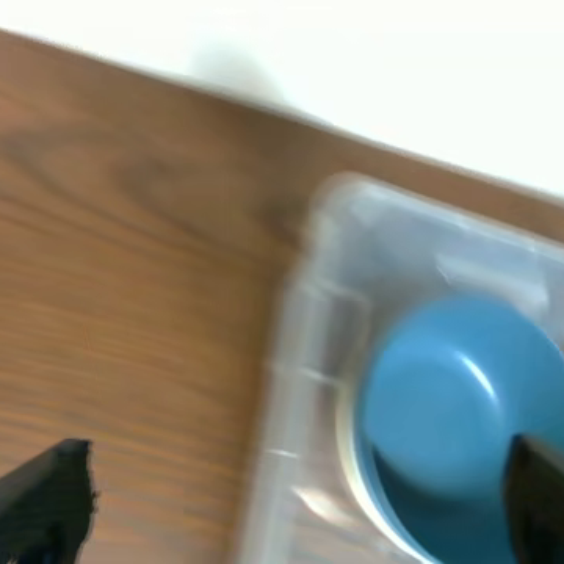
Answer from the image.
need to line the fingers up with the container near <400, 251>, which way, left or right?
For the container near <400, 251>, it's right.

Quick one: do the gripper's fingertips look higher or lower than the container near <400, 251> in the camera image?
The gripper's fingertips are lower in the camera image.

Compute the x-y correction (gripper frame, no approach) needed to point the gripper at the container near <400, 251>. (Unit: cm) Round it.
Shift 7 cm to the right and 5 cm down.

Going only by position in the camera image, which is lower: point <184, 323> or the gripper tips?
In the camera image, the gripper tips appear lower than point <184, 323>.

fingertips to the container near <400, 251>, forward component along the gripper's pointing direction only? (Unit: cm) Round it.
23 cm or so.

